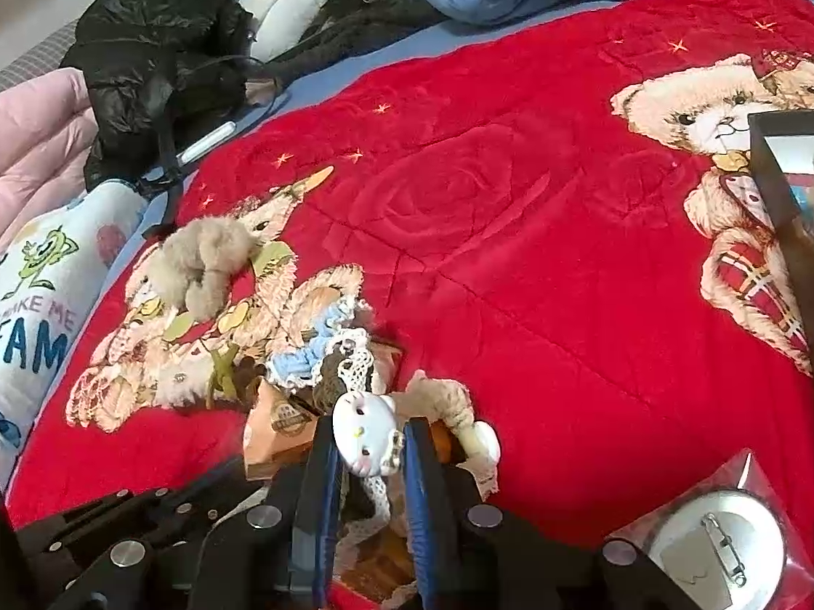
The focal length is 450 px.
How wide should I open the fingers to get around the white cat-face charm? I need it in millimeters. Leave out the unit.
17
